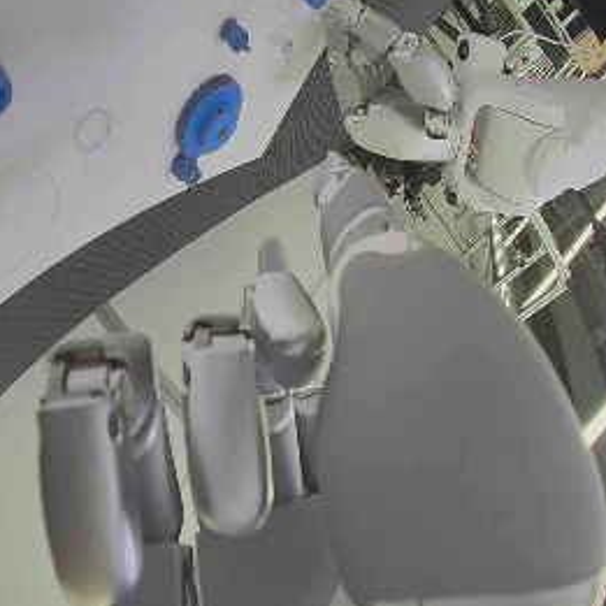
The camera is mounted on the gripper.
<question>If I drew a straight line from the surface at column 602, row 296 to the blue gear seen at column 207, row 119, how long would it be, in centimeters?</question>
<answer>330.0 centimeters</answer>
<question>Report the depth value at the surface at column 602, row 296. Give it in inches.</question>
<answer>79.1 inches</answer>
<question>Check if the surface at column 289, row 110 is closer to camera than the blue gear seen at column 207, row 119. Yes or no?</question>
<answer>No</answer>
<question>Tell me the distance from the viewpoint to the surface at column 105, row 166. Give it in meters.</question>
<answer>0.188 meters</answer>
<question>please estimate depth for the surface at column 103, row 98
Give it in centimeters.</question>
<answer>14.8 centimeters</answer>
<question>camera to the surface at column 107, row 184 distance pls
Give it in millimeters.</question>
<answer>203 millimeters</answer>
